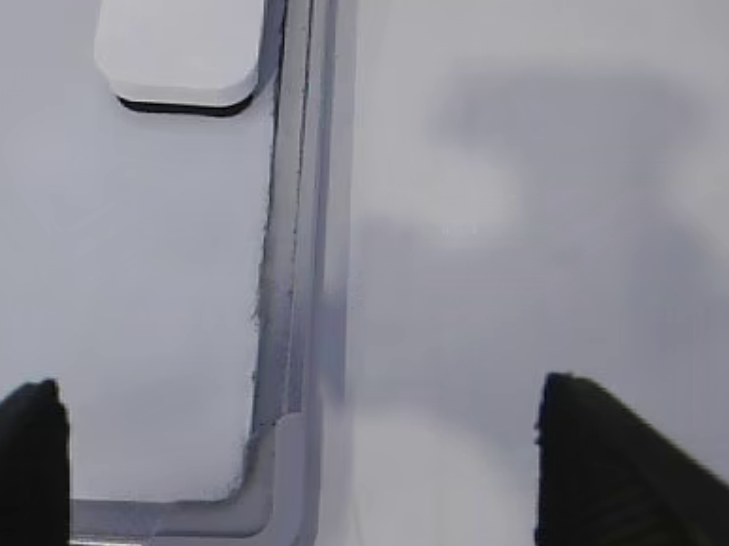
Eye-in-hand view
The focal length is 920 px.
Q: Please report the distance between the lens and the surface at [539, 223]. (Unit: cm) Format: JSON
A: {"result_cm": 34.5}
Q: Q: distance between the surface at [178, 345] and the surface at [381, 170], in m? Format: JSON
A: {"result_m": 0.105}
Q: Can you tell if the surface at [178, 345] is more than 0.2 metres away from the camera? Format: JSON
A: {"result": true}
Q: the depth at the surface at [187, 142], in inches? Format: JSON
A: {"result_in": 13.6}
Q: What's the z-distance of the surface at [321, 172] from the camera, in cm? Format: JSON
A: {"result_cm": 34.9}
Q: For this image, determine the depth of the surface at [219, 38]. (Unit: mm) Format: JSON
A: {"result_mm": 335}
